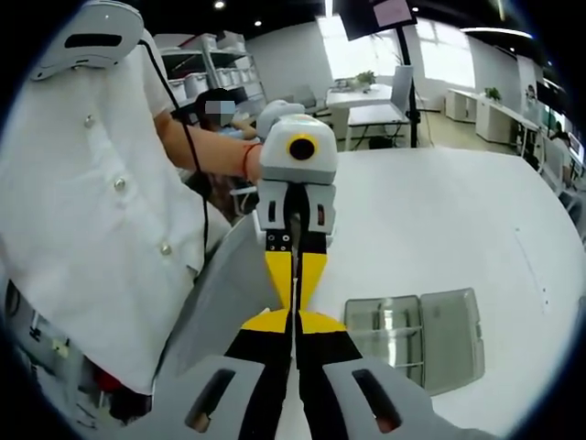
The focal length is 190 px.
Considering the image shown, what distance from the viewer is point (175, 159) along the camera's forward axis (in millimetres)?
269

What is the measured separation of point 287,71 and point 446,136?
3.200 meters

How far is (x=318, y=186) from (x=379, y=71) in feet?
15.345

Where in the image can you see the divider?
[295,301]

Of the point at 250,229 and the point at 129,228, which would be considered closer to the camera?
the point at 129,228

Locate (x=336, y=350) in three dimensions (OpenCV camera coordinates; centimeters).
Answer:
(1.7, 5.1, 6.4)

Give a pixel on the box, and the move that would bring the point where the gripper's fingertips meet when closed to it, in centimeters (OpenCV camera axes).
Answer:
(417, 335), offset (17.8, 10.1, 8.2)

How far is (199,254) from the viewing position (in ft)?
0.755

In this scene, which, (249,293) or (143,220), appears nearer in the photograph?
(143,220)

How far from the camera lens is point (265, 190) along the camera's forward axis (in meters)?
0.192

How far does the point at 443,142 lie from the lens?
206.0 cm

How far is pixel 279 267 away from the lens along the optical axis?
15.8 cm

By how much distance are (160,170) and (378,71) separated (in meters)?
4.737

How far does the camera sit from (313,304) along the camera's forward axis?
32.4 centimetres

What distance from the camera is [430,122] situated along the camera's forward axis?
2748mm

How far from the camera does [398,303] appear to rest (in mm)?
247

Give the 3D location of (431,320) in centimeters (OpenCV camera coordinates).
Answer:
(21.0, 14.6, 21.1)

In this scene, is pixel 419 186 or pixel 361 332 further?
pixel 419 186

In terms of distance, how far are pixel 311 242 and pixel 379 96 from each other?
2.297 metres
